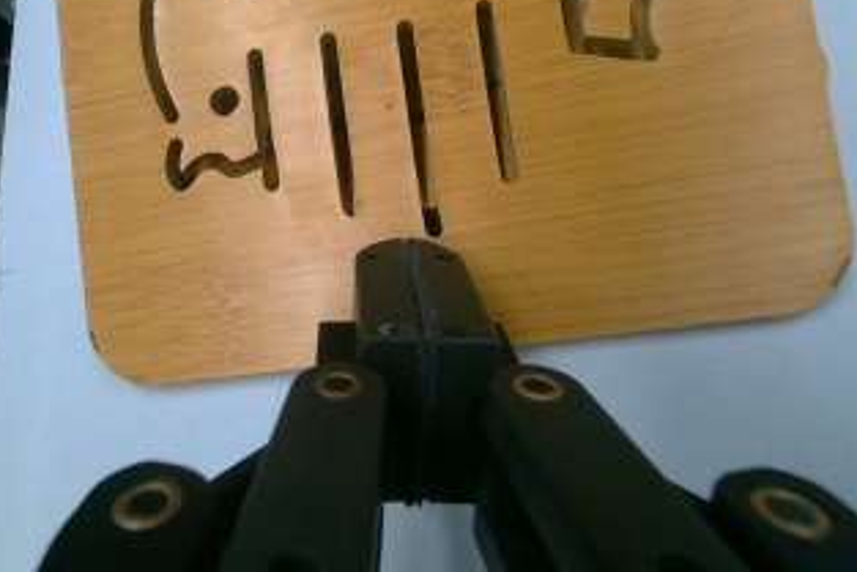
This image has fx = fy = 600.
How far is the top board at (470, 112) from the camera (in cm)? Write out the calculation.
True size: about 15.2 cm
Edges: (72, 153), (826, 76)
Size in the image = sqrt((826 - 72)^2 + (153 - 76)^2) = 758 px
Distance = focal length * true size / size in the image = 600 * 15.2 / 758 = 12.0 cm
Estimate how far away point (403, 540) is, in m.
0.102
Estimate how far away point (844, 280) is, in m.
0.100
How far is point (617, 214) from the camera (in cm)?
10.7
